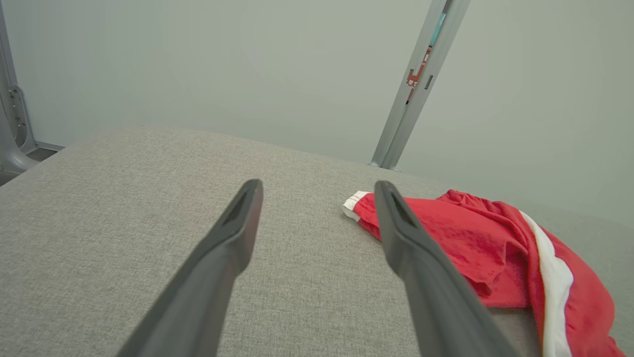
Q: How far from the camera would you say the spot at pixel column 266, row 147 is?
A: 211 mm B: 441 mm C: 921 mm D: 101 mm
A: B: 441 mm
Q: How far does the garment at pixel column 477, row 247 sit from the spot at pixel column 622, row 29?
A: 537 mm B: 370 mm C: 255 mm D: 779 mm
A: D: 779 mm
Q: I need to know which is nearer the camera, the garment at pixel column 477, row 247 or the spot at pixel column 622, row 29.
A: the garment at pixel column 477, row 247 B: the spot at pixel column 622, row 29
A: A: the garment at pixel column 477, row 247
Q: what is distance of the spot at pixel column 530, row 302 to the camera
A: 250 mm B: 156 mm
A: A: 250 mm
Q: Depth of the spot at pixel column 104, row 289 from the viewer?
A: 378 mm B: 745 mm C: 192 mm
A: C: 192 mm
